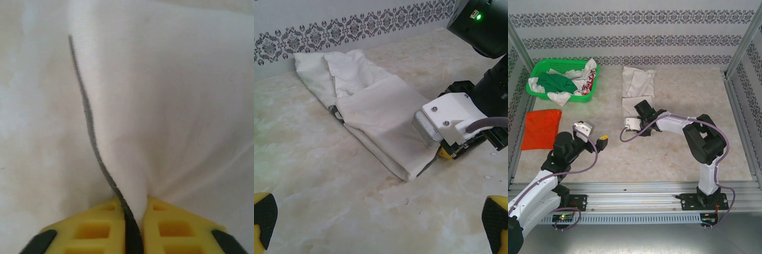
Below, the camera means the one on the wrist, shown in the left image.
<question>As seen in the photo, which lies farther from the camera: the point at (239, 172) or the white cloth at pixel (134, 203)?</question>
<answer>the point at (239, 172)</answer>
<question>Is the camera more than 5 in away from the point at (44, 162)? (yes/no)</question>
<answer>no</answer>
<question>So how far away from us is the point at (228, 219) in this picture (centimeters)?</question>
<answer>The depth is 11.2 cm.</answer>
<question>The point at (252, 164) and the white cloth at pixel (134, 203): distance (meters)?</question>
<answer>Around 0.078 m, point to point.</answer>
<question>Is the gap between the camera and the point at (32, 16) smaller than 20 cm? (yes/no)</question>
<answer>yes</answer>
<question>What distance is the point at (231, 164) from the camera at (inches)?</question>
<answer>It's about 4.3 in away.</answer>
